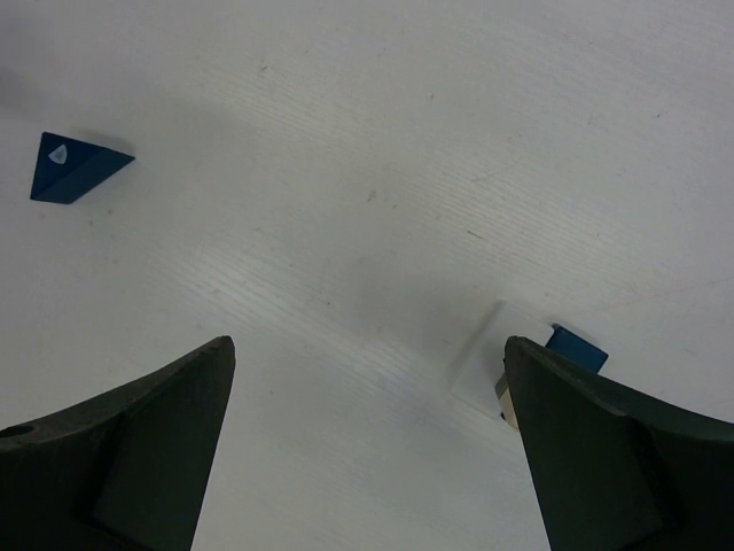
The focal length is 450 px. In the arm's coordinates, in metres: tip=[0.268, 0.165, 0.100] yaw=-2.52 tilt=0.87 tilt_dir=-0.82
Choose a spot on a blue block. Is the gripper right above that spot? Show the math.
Blue block: pixel (72, 167)
Where the gripper would land: (404, 310)
Offset right in the image: about -0.189 m
Offset up in the image: about 0.084 m
Image right, in the arm's axes = (cos(yaw), sin(yaw)) = (cos(-2.52), sin(-2.52)) = (-0.813, -0.582)
Image up, in the arm's axes = (-sin(yaw), cos(yaw)) = (0.582, -0.813)
Move = offset right * image right + offset up * image up = -0.189 * (-0.813, -0.582) + 0.084 * (0.582, -0.813) = (0.203, 0.042) m
New position = tip + move = (0.268, 0.165) + (0.203, 0.042) = (0.471, 0.207) m
Distance to move = sqrt(0.203^2 + 0.042^2) = 0.207 m
Lined up (within 0.02 m)? 0.207 >= 0.02, so no
